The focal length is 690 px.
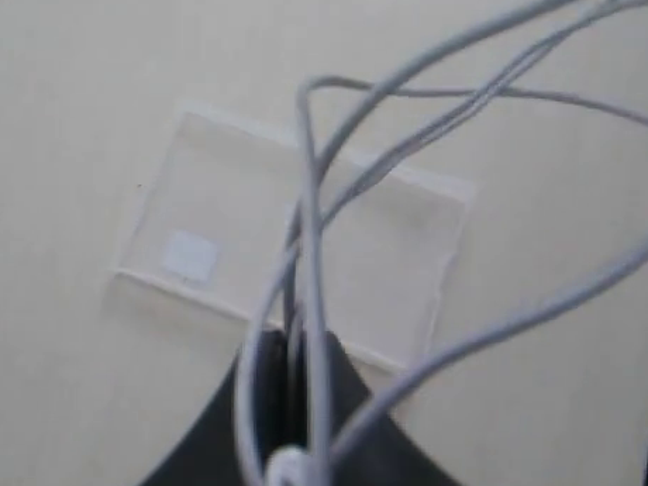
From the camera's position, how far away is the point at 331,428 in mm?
86

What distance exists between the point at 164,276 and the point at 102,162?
8.3 centimetres

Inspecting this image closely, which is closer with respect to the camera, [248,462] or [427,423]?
[248,462]

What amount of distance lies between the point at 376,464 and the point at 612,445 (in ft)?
1.154

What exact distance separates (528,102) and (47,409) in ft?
1.098

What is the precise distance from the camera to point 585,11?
17.16 inches

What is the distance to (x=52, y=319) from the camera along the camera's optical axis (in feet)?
1.321

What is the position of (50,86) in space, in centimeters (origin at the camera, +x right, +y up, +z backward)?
(-17.6, 10.0, -43.2)

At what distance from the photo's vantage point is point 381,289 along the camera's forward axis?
40.4cm

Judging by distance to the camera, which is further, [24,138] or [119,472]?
[24,138]

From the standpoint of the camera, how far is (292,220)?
399 mm

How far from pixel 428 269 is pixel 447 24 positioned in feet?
0.515

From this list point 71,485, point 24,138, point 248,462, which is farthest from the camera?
point 24,138

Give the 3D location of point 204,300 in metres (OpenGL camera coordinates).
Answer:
(-0.069, -0.034, -0.403)

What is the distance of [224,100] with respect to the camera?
429 mm

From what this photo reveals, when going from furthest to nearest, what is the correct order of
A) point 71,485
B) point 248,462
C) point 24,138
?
point 24,138, point 71,485, point 248,462

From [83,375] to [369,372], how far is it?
163mm

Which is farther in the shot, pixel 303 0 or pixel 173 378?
pixel 303 0

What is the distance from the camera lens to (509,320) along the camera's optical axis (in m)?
0.398

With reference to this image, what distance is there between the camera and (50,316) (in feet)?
1.322

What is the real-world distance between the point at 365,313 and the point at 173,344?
11.1 cm

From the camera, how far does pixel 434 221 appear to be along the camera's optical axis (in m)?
0.412

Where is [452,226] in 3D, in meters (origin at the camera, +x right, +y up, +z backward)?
(0.075, 0.010, -0.411)
